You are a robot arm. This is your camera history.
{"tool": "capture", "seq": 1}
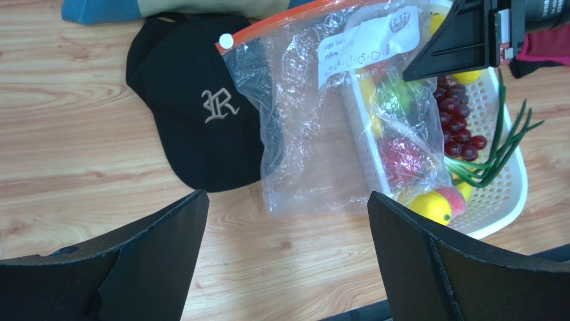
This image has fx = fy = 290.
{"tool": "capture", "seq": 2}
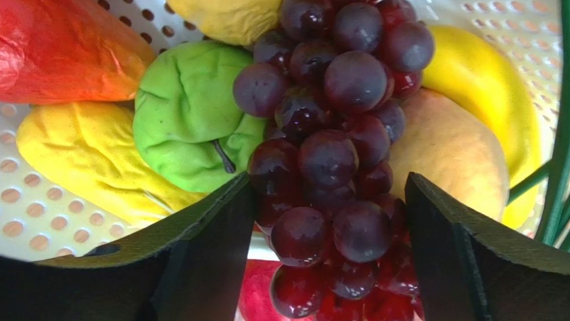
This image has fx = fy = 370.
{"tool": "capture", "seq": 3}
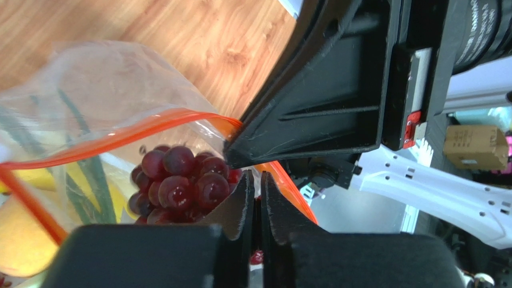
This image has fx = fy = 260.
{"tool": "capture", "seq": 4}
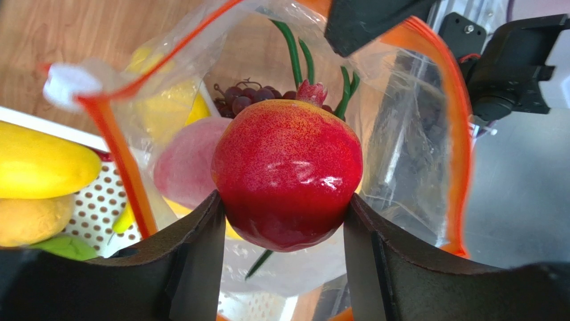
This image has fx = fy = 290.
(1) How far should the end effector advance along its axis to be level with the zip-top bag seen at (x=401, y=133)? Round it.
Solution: 20cm
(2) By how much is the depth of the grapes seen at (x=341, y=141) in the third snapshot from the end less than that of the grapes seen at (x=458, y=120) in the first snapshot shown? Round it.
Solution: 27cm
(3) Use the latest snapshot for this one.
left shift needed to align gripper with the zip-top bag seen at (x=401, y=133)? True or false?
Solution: false
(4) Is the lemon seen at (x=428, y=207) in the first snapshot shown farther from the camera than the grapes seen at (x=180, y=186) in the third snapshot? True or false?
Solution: true
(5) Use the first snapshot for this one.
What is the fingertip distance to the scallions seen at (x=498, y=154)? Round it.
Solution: 42cm
